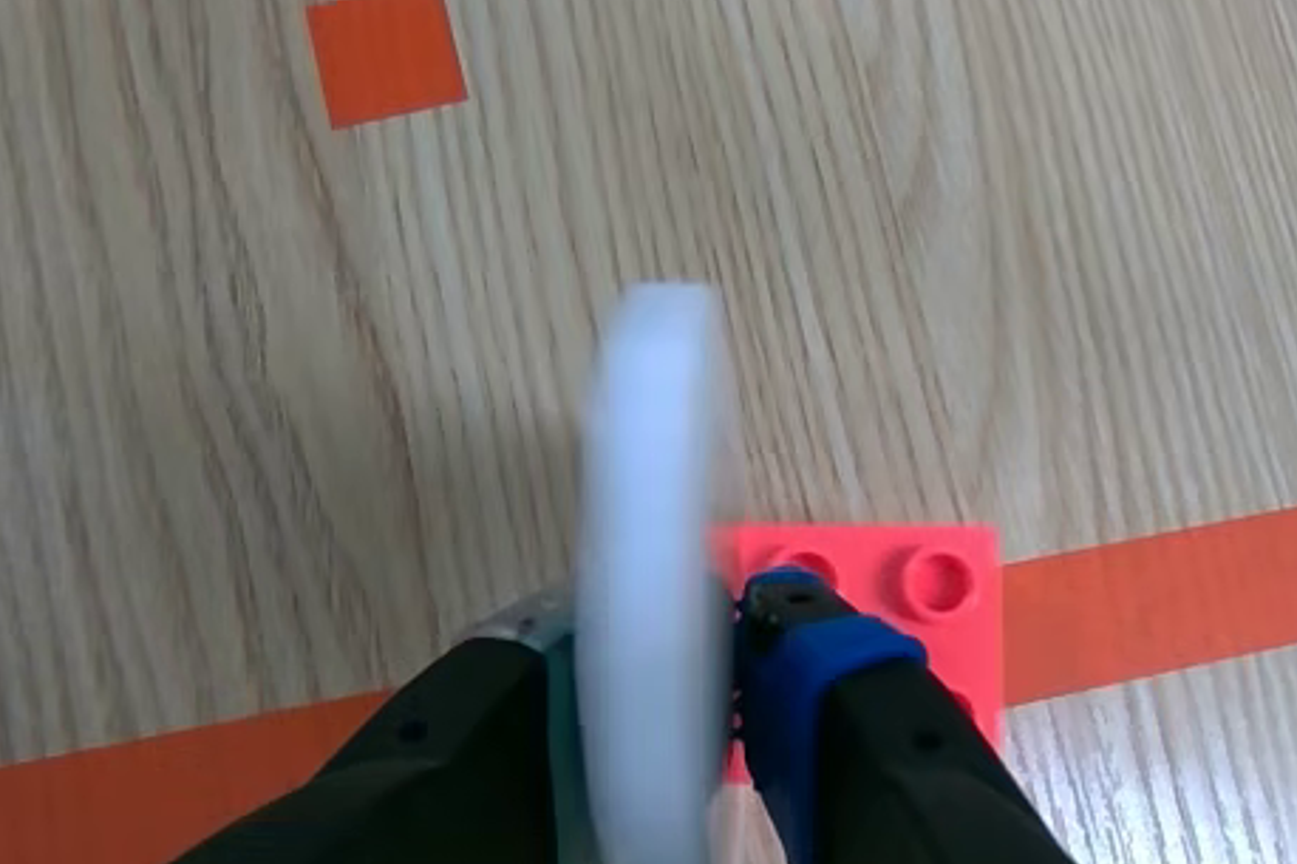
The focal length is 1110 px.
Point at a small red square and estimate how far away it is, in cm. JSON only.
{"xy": [383, 49], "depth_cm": 16.4}
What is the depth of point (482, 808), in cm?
9.3
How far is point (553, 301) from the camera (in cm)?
16.1
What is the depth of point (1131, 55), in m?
0.182
